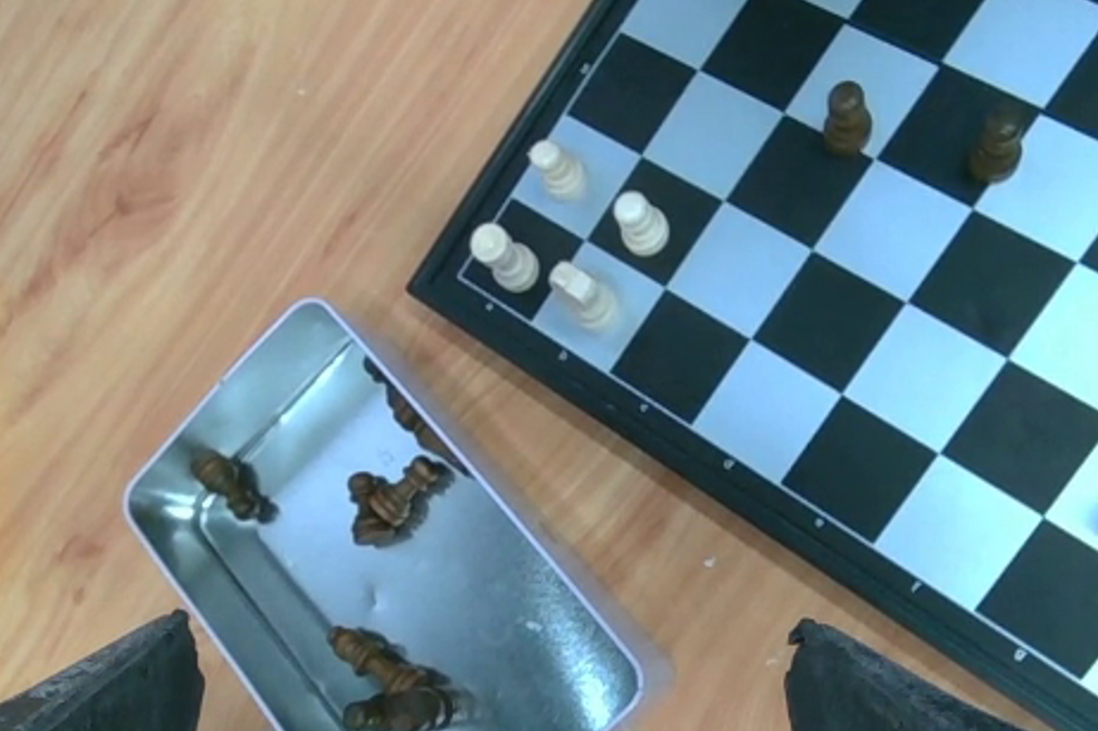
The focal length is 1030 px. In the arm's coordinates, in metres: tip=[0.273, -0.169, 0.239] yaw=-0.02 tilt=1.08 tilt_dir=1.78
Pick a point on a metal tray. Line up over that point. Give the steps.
Metal tray: pixel (472, 594)
Where the gripper would land: (740, 657)
Error right in the image ≈ -0.099 m
Error up in the image ≈ 0.022 m
Image right, in the arm's axes = (cos(yaw), sin(yaw)) = (cos(-0.02), sin(-0.02)) = (1.000, -0.020)
Image up, in the arm's axes = (-sin(yaw), cos(yaw)) = (0.020, 1.000)
Move = error right × image right + error up × image up = -0.099 × (1.000, -0.020) + 0.022 × (0.020, 1.000) = (-0.099, 0.024) m
New position = tip + move = (0.273, -0.169) + (-0.099, 0.024) = (0.174, -0.145) m
Length of the move = √((-0.099)² + 0.024²) = 0.102 m
Already lined up (within 0.02 m)? 0.102 ≥ 0.02, so no
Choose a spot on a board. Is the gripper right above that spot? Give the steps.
Board: pixel (915, 353)
Where the gripper would land: (740, 657)
Error right in the image ≈ 0.061 m
Error up in the image ≈ 0.096 m
Image right, in the arm's axes = (cos(yaw), sin(yaw)) = (cos(-0.02), sin(-0.02)) = (1.000, -0.020)
Image up, in the arm's axes = (-sin(yaw), cos(yaw)) = (0.020, 1.000)
Move = error right × image right + error up × image up = 0.061 × (1.000, -0.020) + 0.096 × (0.020, 1.000) = (0.063, 0.095) m
New position = tip + move = (0.273, -0.169) + (0.063, 0.095) = (0.336, -0.074) m
Length of the move = √(0.063² + 0.095²) = 0.114 m
Lined up (within 0.02 m)? 0.114 ≥ 0.02, so no
